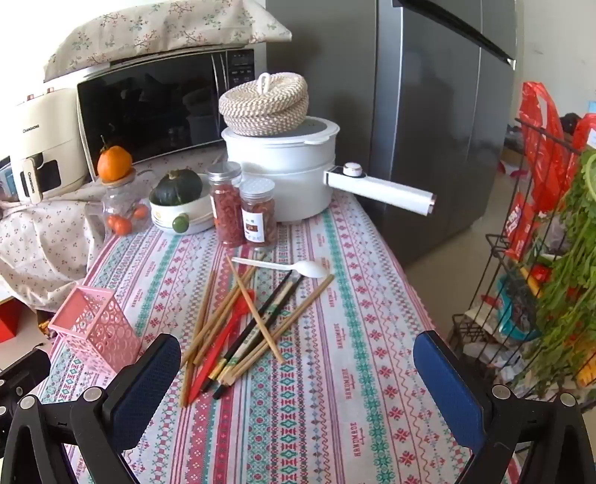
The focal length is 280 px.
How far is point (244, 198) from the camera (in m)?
0.428
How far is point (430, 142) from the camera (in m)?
0.635
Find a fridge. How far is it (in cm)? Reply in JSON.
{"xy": [414, 79], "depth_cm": 49.1}
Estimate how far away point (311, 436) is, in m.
0.236
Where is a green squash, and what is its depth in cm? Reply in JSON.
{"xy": [181, 187], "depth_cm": 49.9}
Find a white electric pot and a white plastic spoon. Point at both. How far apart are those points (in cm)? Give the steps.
White electric pot: pixel (297, 158), depth ≈ 46.6 cm
White plastic spoon: pixel (307, 267), depth ≈ 43.9 cm
Difference across the image ≈ 19.0 cm
Depth difference = 46.6 − 43.9 = 2.7 cm
Total distance = √(difference across the image² + depth difference²) = √(19.0² + 2.7²) = 19.2 cm
